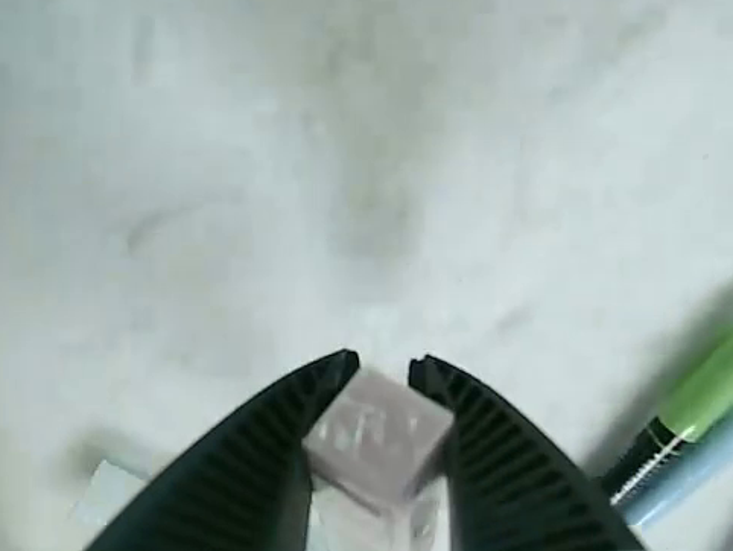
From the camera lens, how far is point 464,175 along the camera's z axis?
16.6 centimetres

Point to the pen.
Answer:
[727,370]

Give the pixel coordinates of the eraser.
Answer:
[374, 440]

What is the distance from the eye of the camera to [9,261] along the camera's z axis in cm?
18.4

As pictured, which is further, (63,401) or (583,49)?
(63,401)

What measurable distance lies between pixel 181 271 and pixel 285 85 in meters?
0.056

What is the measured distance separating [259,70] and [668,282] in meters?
0.115

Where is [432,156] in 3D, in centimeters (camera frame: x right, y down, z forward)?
(1.6, -2.9, 16.5)

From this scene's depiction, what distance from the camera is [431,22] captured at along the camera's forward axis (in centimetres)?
15.2

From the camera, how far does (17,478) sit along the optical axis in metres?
0.213

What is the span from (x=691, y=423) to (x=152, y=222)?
0.147 metres

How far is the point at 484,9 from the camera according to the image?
15.0 cm

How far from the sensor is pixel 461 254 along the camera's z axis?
175 mm

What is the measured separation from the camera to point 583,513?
0.091m

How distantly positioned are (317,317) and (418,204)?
4.2cm

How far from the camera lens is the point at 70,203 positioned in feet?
0.580

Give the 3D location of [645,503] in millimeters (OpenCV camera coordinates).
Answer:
(78, 64, 188)
